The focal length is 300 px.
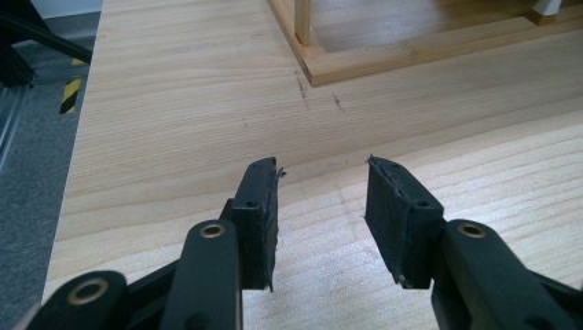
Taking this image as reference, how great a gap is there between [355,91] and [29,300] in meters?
0.91

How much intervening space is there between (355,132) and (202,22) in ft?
0.58

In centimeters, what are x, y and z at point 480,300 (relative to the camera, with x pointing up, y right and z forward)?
(-2.4, 3.3, 5.2)

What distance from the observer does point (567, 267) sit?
5.46 inches

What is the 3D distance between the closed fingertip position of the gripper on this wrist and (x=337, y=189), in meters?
0.05

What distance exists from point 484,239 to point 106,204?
0.17 meters

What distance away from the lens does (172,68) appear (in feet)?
0.75

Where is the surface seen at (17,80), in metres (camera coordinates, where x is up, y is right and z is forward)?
(0.318, -1.028, 1.110)

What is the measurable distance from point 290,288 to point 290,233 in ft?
0.09

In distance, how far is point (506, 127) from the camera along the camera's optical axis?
18.9cm

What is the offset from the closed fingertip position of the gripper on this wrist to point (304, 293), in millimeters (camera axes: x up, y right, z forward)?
(-50, -4, 20)

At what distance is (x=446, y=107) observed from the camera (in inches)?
7.86

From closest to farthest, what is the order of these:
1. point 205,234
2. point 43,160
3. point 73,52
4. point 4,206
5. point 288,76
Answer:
point 205,234 < point 288,76 < point 4,206 < point 43,160 < point 73,52

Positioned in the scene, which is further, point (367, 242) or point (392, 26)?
point (392, 26)

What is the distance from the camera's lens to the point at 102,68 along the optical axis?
0.750 ft

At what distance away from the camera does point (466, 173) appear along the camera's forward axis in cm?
16.9

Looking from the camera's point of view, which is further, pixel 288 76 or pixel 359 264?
pixel 288 76

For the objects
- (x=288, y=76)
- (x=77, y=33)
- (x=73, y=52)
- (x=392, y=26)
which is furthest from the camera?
(x=77, y=33)

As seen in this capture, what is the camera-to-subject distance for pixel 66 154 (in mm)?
950

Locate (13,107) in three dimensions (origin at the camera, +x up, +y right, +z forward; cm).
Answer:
(20.7, -100.8, 107.2)

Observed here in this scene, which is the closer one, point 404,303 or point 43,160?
point 404,303

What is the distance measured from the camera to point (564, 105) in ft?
0.66

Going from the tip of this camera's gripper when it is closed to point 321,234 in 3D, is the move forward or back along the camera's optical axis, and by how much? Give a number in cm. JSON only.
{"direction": "forward", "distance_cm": 3.6}

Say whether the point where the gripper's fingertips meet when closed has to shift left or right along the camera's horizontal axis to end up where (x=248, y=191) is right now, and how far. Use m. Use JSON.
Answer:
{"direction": "left", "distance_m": 0.022}

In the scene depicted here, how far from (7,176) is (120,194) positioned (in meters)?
1.07

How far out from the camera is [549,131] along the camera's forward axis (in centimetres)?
18.7

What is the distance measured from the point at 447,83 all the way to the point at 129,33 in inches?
10.23
